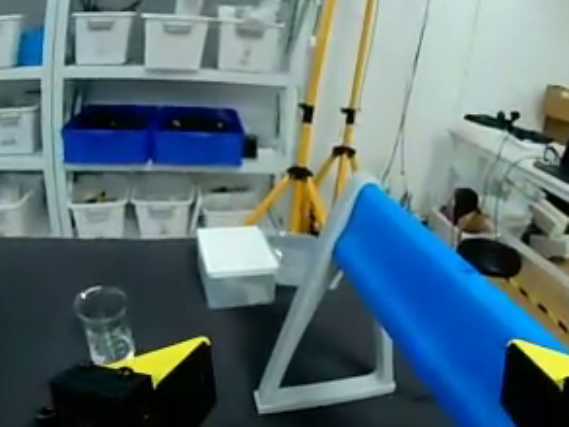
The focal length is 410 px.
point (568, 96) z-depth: 241.9 centimetres
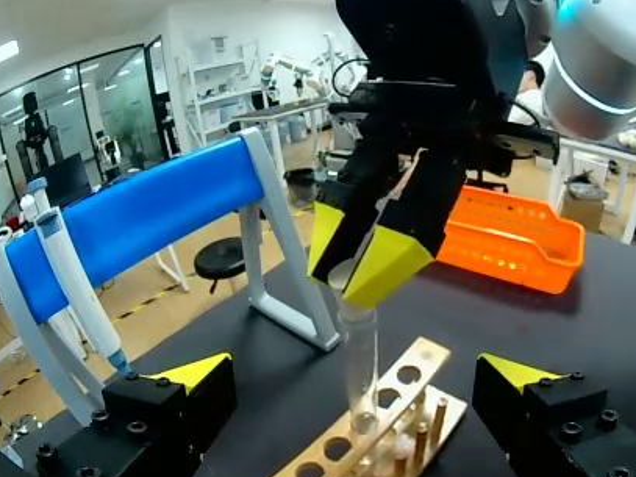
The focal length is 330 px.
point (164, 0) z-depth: 332.2 centimetres
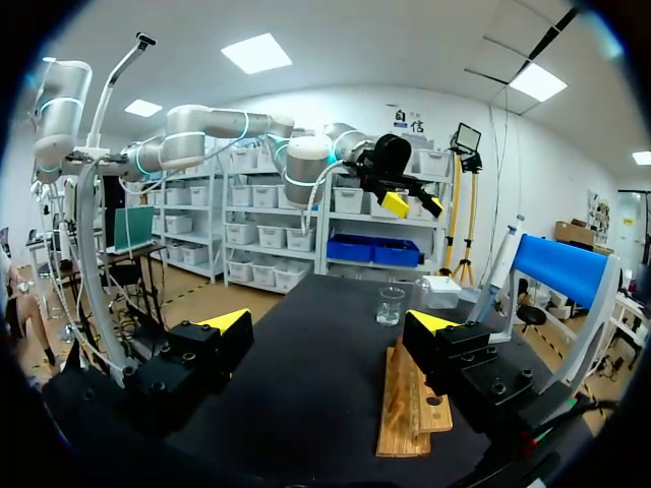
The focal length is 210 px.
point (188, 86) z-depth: 194.0 centimetres
